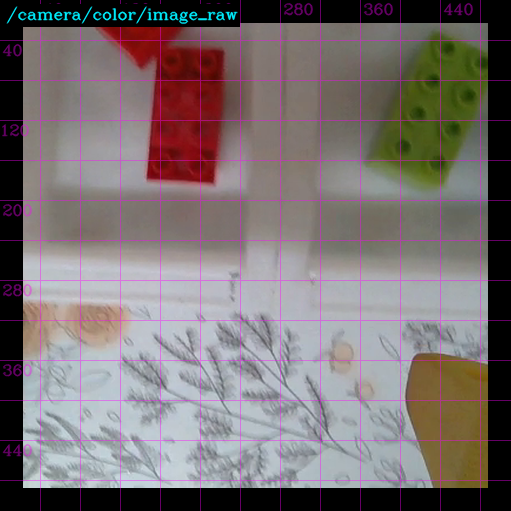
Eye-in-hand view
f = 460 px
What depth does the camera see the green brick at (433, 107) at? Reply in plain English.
Roughly 7.8 inches.

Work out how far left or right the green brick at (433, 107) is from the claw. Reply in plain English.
3.9 inches to the right, roughly.

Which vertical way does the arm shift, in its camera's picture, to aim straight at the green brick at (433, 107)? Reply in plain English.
The gripper should go up.

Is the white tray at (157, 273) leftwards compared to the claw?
Yes

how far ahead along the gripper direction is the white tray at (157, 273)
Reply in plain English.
That'd be 3.4 inches.

